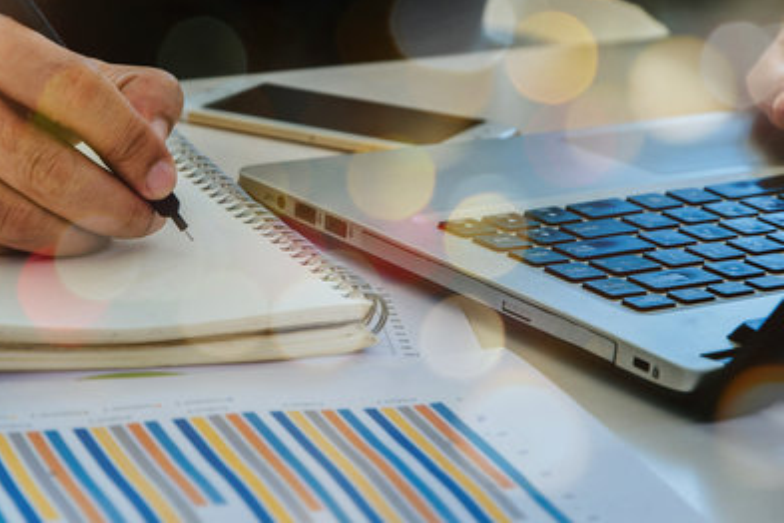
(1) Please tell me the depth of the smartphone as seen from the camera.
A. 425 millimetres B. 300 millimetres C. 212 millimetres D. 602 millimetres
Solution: D.
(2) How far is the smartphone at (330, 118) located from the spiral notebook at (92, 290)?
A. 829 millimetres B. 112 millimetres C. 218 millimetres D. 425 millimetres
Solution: C.
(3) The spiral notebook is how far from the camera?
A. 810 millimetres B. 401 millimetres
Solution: B.
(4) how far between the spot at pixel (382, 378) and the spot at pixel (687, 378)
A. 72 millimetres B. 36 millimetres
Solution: A.
